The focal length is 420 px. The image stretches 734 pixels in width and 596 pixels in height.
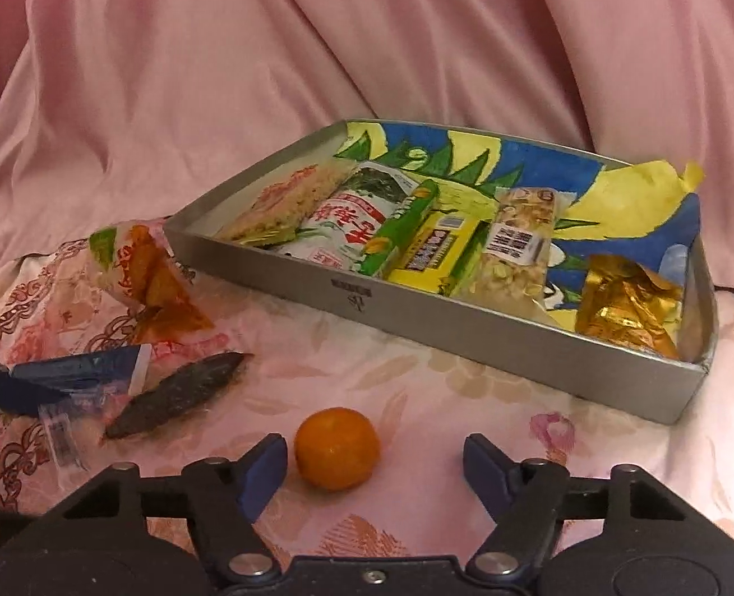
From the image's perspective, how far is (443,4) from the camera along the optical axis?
13.12 inches

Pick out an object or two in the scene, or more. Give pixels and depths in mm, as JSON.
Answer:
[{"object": "grey metal tray", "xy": [482, 337], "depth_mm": 182}, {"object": "floral cloth", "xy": [426, 393], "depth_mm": 185}, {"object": "small round orange fruit", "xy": [337, 448], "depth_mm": 149}]

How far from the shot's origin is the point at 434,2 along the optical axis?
1.102 feet

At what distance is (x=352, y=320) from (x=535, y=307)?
98mm

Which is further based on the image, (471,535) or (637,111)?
(637,111)

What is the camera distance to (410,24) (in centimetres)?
35.4

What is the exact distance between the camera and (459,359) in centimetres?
19.7

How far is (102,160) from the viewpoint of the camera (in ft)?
1.536

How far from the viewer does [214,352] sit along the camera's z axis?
0.227 metres

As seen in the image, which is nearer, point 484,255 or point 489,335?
point 489,335

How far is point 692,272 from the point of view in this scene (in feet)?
0.636

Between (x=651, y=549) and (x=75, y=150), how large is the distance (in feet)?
2.095

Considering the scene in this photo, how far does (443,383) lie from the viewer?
0.189 metres

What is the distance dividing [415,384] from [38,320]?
316mm

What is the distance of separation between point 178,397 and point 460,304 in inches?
5.65

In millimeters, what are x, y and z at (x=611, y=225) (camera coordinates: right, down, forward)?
(190, -61, 287)

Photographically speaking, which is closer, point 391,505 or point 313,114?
point 391,505

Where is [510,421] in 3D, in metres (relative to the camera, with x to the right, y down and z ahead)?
(0.061, 0.051, 0.165)
